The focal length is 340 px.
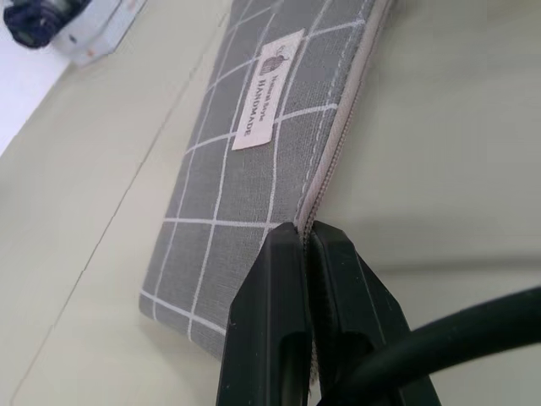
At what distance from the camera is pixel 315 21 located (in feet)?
0.454

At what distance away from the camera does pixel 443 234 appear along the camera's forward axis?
10.8cm

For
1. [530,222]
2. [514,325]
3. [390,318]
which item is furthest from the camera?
[530,222]

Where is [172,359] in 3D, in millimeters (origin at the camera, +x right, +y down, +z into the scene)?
(-43, 69, 146)

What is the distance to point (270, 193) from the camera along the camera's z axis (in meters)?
0.119

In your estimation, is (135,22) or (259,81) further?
(135,22)

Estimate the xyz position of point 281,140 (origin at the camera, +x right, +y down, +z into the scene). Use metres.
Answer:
(0.004, -0.024, 0.124)

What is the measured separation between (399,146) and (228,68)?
0.106 m

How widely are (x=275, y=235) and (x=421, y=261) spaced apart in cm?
5.5

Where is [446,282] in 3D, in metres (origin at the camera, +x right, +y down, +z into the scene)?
(0.054, 0.024, 0.101)

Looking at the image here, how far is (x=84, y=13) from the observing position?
43.6cm

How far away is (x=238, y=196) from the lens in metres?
0.135

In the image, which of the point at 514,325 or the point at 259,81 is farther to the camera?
the point at 259,81

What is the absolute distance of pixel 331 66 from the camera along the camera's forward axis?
0.118m

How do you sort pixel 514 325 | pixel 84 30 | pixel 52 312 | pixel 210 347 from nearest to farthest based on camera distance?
1. pixel 514 325
2. pixel 210 347
3. pixel 52 312
4. pixel 84 30

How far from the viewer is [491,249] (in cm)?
9.9

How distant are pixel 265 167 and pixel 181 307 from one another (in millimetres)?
72

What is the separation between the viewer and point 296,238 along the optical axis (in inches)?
3.10

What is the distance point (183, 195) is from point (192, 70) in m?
0.171

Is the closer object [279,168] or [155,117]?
[279,168]

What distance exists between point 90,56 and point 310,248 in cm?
53.6

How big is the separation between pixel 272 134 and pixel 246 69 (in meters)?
0.053

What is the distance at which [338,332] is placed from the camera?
0.194ft
